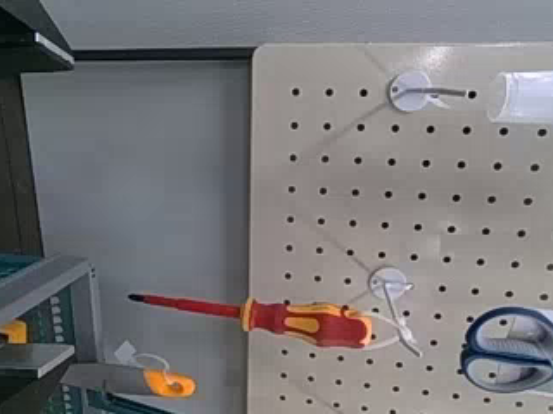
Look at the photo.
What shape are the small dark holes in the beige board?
Round
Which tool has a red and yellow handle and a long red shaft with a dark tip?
A screwdriver
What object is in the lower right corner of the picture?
It is a pair of scissors with dark blue and grey handles.
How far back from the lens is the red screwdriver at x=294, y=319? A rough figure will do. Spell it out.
Eleven inches
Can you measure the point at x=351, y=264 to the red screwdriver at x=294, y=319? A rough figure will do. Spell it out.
Four inches
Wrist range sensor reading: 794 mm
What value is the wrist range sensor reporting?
The wrist range sensor is reporting 794 mm.
